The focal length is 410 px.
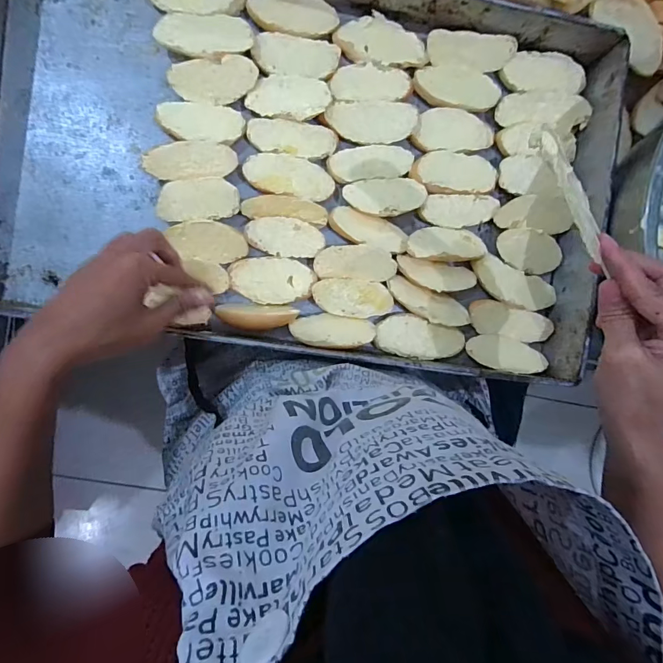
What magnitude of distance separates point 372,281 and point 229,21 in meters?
0.289

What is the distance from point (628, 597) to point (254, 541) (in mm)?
165

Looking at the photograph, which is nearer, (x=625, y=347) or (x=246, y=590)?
(x=246, y=590)

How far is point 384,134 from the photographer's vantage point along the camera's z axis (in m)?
0.431

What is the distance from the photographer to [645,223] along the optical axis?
344mm

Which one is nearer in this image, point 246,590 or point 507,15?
point 246,590

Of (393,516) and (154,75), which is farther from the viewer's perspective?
(154,75)

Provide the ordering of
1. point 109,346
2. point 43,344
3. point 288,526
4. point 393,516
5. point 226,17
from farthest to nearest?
point 226,17 > point 109,346 > point 43,344 > point 288,526 > point 393,516

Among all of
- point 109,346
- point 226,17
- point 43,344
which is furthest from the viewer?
point 226,17

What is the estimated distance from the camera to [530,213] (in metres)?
0.444

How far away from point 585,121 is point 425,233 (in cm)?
21.7

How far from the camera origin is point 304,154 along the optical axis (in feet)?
1.406

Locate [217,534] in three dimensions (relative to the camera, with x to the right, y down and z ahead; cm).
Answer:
(-5.0, 9.0, 18.3)

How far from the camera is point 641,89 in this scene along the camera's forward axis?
470 mm

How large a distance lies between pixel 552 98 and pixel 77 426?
3.810ft

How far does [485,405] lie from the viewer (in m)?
0.485

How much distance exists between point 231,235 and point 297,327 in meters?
0.114

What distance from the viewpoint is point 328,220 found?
17.05 inches

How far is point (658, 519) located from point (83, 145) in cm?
59.5

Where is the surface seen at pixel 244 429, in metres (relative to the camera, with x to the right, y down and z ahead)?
(-0.055, 0.062, 0.264)

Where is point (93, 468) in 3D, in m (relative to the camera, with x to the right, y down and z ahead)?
(-0.583, 0.336, 1.013)

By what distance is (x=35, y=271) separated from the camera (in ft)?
1.373

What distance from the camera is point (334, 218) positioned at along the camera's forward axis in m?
0.427
